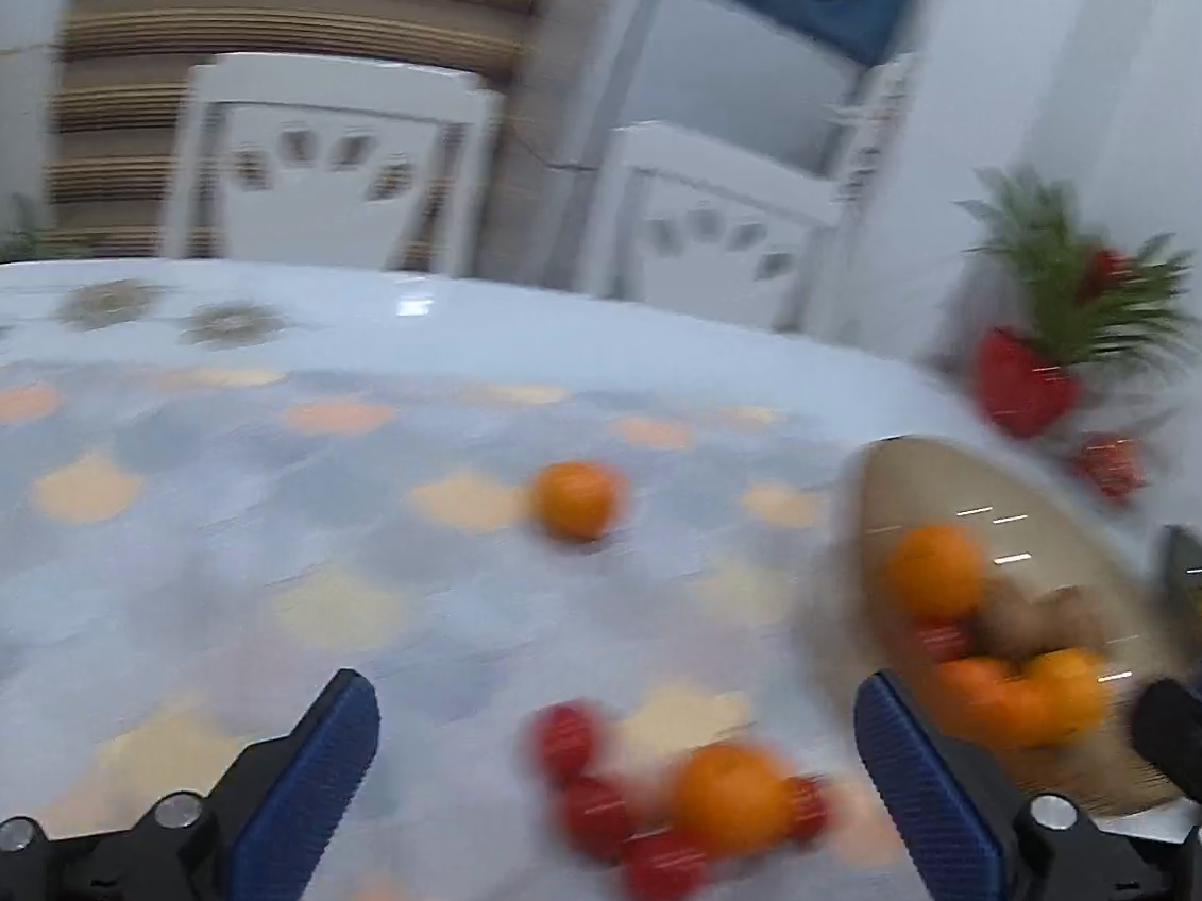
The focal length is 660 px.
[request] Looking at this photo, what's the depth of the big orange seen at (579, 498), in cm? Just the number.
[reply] 30.8
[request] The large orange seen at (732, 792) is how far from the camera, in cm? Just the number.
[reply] 20.0
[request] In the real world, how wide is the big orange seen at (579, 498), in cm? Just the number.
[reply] 4.3
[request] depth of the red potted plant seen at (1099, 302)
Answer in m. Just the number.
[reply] 0.589
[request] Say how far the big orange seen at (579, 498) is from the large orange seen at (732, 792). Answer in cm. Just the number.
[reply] 15.5
